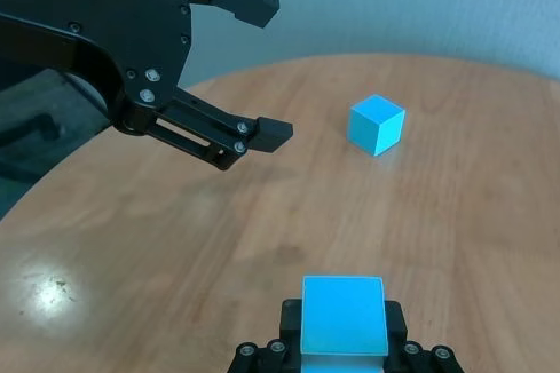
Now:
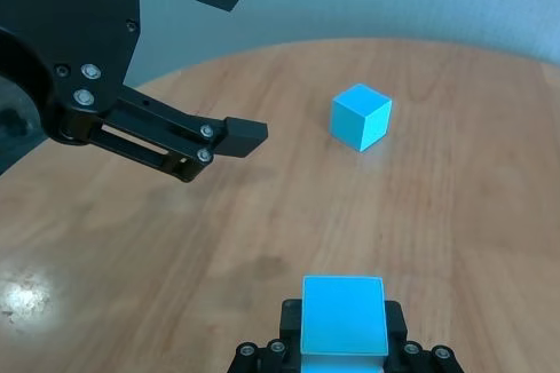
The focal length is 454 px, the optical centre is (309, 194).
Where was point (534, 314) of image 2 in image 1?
[527, 305]
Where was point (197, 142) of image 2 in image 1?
[234, 136]
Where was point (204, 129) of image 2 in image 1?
[240, 126]
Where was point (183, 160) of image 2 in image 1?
[221, 152]
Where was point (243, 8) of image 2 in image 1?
[272, 25]
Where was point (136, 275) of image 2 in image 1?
[171, 256]
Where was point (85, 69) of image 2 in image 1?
[148, 73]
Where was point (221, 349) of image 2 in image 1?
[243, 322]
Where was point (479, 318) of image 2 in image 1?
[476, 306]
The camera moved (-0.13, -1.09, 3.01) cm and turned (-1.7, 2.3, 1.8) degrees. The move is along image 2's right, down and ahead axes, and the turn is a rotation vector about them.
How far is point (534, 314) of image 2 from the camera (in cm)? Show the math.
Same point in image 1: (527, 305)
Lens distortion: small
With the camera's turn undone = (527, 305) rotated by (1.7, -2.3, -1.8) degrees = (507, 283)
Disparity in y = 283 − 314 = -31 px
Pixels from centre = 283 − 194 = 89 px
Depth = (focal length × move down − pixels from centre × move ahead) / disparity = (454 × (-1.09) − 89 × 3.01) / (-31) = (-494.86 − 267.89) / (-31) = -762.75 / (-31) = 24.6 cm
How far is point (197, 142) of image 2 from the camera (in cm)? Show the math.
Same point in image 1: (234, 136)
Lens distortion: small
With the camera's turn undone = (234, 136) rotated by (1.7, -2.3, -1.8) degrees = (213, 124)
Disparity in y = 124 − 142 = -18 px
Pixels from centre = 124 − 194 = -70 px
Depth = (focal length × move down − pixels from centre × move ahead) / disparity = (454 × (-1.09) − (-70) × 3.01) / (-18) = (-494.86 − (-210.7)) / (-18) = -284.16 / (-18) = 15.8 cm
